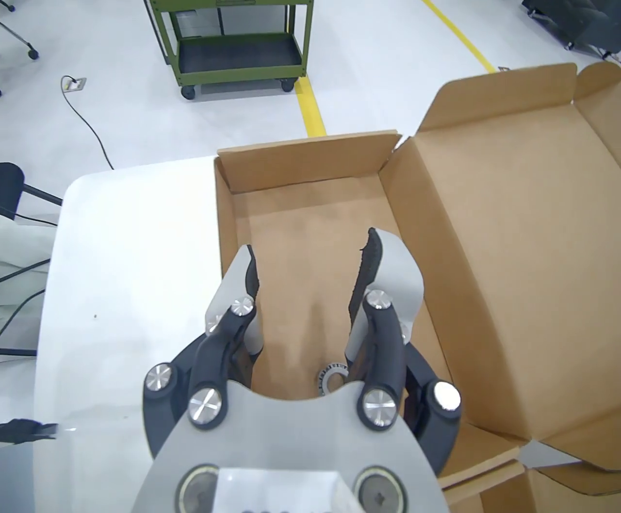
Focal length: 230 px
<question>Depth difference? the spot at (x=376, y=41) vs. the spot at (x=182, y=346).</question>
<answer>About 115.0 cm</answer>
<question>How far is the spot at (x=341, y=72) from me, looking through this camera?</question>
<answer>About 125.2 cm</answer>
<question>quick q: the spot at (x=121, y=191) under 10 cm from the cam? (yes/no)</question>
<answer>No</answer>
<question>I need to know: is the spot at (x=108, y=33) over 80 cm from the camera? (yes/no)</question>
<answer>Yes</answer>
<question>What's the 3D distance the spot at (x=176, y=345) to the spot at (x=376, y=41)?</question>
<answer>About 190.1 cm</answer>
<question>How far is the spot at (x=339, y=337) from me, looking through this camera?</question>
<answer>About 23.6 cm</answer>
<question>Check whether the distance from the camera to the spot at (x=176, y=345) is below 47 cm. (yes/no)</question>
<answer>Yes</answer>
